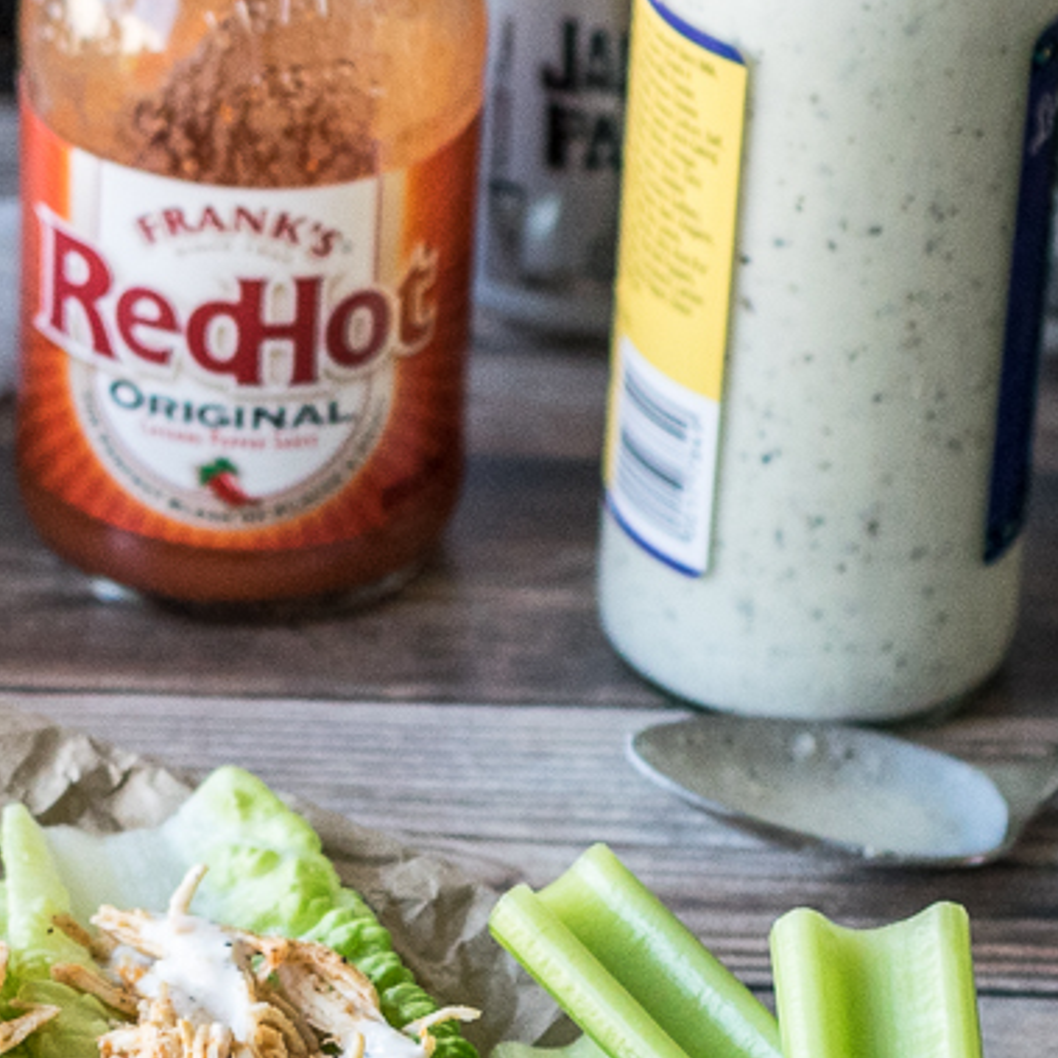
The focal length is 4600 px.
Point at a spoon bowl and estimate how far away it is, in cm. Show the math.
Pixel: (833, 788)
Edges: (629, 746), (1017, 827)
Size in the image = sqrt((1017 - 629)**2 + (827 - 746)**2) = 396 px
Physical size ~ 5.8 cm
Depth = focal length * physical size / size in the image = 4600 * 5.8 / 396 = 67.4 cm
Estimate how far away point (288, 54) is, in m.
0.66
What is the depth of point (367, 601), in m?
0.73
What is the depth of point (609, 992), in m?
0.59
